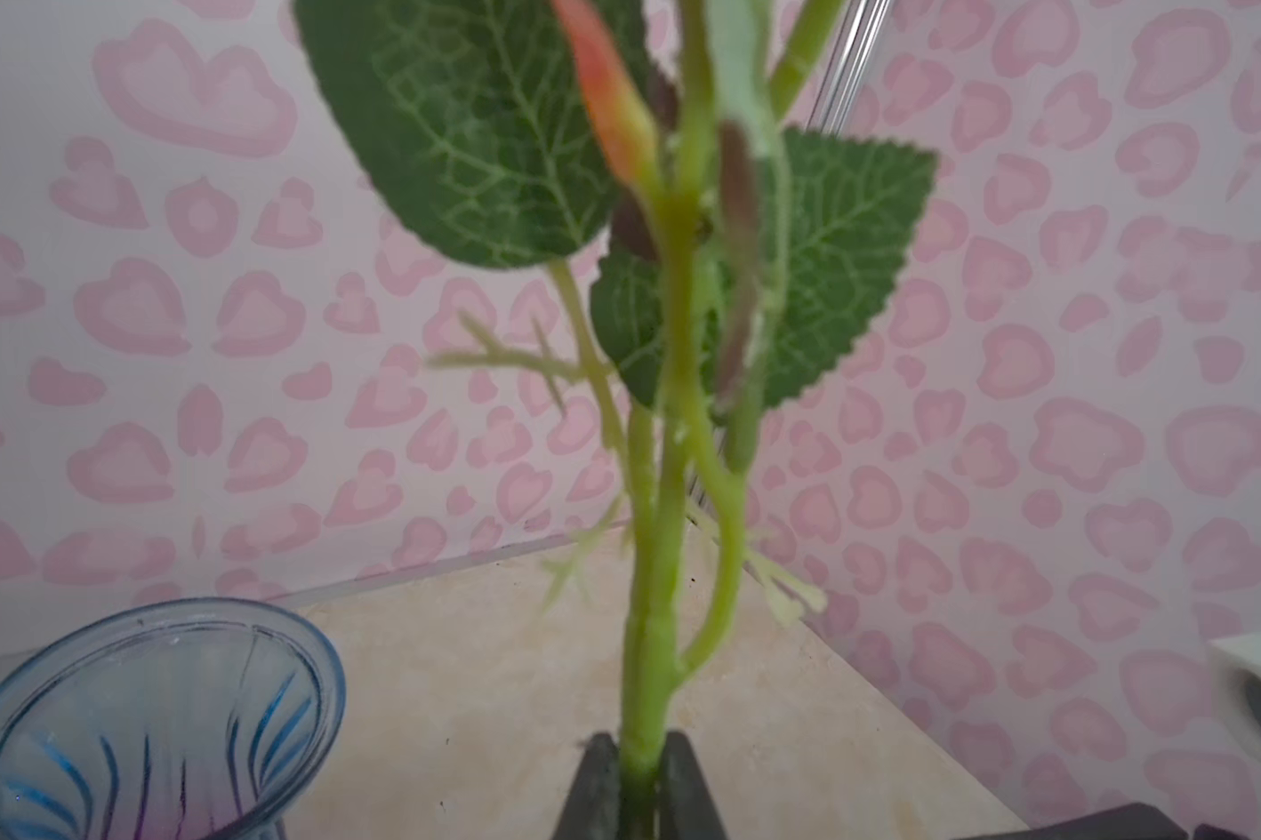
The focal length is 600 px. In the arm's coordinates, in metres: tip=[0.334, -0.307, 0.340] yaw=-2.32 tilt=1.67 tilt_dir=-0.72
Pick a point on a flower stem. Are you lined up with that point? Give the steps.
Flower stem: at (657, 538)
Where the gripper would land, going straight down: (638, 760)
Gap right in the picture ≈ -0.009 m, after correcting for the viewing angle (in raw pixels, the point is right of the landing spot)
Gap up in the picture ≈ -0.001 m
Picture right, in the arm's axes = (cos(yaw), sin(yaw)) = (cos(-2.32), sin(-2.32)) = (-0.681, -0.732)
Picture up, in the arm's axes = (-sin(yaw), cos(yaw)) = (0.732, -0.681)
Move = gap right * picture right + gap up * picture up = -0.009 * (-0.681, -0.732) + (-0.001) * (0.732, -0.681) = (0.005, 0.007) m
Target = tip + move = (0.334, -0.307) + (0.005, 0.007) = (0.339, -0.300) m
Length of the move = sqrt(0.005^2 + 0.007^2) = 0.009 m
Lined up (within 0.02 m)? 0.009 < 0.02, so yes
